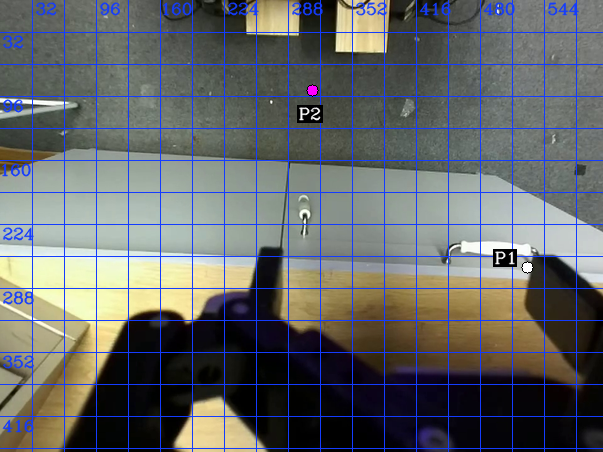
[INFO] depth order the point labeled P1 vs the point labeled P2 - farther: The point labeled P2
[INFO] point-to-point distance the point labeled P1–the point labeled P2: 99.0 centimeters
